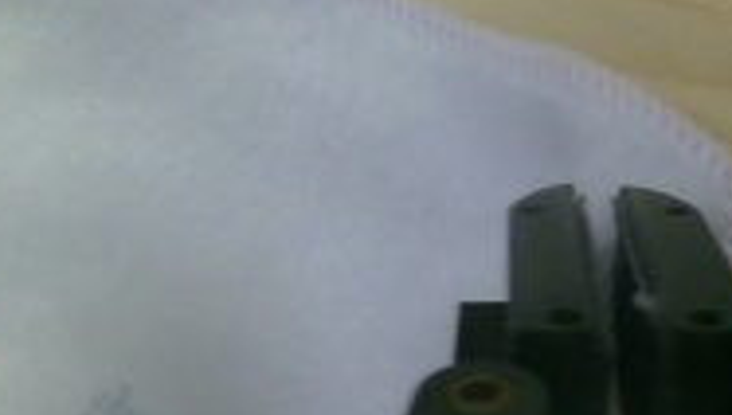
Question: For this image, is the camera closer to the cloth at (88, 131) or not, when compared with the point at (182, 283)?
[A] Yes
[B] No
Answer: [B] No

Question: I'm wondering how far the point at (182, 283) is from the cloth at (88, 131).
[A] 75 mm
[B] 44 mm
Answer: [B] 44 mm

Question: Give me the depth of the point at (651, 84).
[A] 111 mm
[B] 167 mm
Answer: [B] 167 mm

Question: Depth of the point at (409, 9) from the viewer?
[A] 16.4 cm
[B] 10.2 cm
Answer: [A] 16.4 cm

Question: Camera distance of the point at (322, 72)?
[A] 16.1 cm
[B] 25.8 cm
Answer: [A] 16.1 cm

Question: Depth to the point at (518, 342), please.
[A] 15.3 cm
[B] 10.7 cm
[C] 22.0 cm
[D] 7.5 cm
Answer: [D] 7.5 cm

